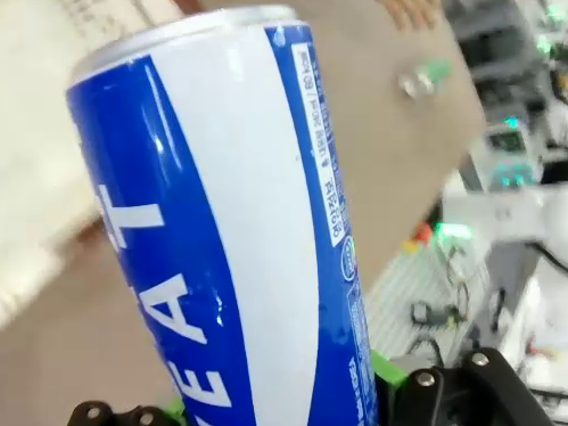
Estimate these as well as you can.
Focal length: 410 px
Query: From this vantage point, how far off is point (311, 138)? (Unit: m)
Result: About 0.082 metres
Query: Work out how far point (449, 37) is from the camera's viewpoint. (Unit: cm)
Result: About 98.0 centimetres
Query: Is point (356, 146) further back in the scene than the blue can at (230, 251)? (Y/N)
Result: Y
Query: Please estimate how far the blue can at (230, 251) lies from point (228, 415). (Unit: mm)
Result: About 44 millimetres
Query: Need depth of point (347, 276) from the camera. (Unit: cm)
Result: About 9.3 centimetres
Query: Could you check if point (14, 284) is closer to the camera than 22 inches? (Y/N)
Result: Y
